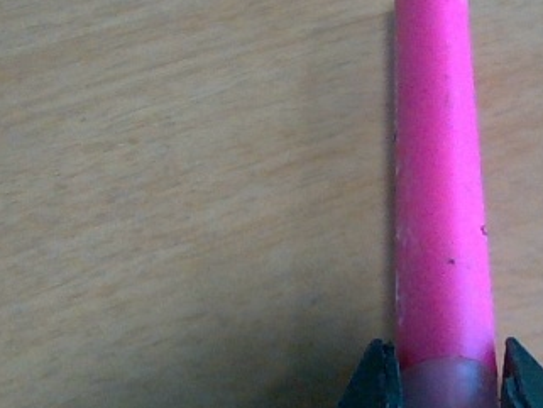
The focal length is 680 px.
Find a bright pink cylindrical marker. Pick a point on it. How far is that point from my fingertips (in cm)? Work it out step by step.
Where the fingertips would meet: pixel (440, 363), depth ≈ 10.2 cm
Bright pink cylindrical marker: pixel (442, 246), depth ≈ 10.8 cm
Forward = object depth - fingertip depth = 10.8 - 10.2 = 0.6 cm
Right of the fingertips ≈ 0.1 cm
Down from the fingertips ≈ -1.7 cm
Distance = sqrt(forward^2 + right^2 + down^2) = sqrt(0.6^2 + 0.1^2 + (-1.7)^2) = 1.8 cm
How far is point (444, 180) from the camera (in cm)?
11.5
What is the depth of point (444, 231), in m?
0.109
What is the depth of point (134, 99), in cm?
15.4
